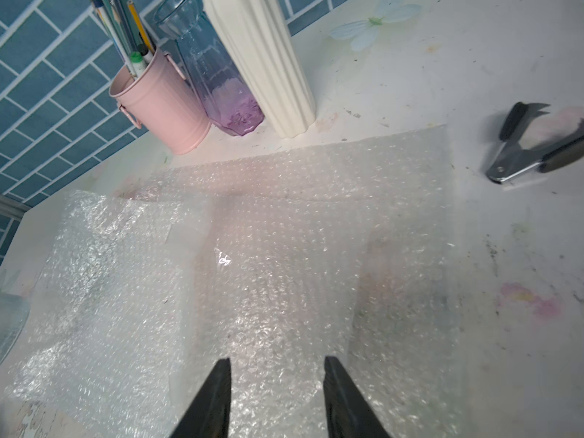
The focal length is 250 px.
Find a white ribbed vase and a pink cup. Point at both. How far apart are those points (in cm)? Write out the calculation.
White ribbed vase: pixel (249, 23), depth ≈ 21.0 cm
Pink cup: pixel (158, 98), depth ≈ 34.2 cm
Gap across the image ≈ 13.7 cm
Depth gap = 34.2 - 21.0 = 13.2 cm
Straight-line distance = √(gap across the image² + depth gap²) = √(13.7² + 13.2²) = 19.0 cm
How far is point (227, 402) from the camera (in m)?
0.089
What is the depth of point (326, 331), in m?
0.199
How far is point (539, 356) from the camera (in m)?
0.143
